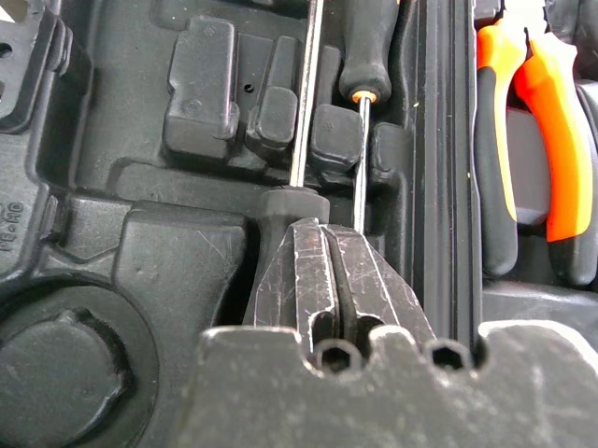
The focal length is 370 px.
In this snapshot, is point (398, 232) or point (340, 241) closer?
point (340, 241)

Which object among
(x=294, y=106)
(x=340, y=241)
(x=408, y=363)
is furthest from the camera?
(x=294, y=106)

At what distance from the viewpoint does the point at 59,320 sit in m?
0.099

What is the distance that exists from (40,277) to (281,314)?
0.245 feet

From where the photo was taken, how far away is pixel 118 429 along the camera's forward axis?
0.312 feet

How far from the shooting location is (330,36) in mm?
145

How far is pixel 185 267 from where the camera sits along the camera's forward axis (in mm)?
105

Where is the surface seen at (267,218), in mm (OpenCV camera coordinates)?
(-8, -1, 110)

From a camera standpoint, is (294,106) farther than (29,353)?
Yes

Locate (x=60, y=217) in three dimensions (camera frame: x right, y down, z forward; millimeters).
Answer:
(-68, -1, 106)

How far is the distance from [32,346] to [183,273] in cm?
4.3

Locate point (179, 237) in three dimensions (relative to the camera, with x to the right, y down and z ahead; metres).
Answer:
(-0.033, 0.004, 0.106)

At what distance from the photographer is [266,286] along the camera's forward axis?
7.1 centimetres

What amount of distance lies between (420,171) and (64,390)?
0.402 ft

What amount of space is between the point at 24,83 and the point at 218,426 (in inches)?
4.31

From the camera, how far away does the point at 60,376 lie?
9.6cm

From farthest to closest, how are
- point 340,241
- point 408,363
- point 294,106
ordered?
point 294,106 → point 340,241 → point 408,363

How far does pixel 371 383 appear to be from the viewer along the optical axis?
47 mm

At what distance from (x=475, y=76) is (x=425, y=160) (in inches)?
1.57

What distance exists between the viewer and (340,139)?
12.3cm

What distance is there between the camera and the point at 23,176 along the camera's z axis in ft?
0.330

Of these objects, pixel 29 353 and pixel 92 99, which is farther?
pixel 92 99

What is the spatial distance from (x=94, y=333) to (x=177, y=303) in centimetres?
2.4
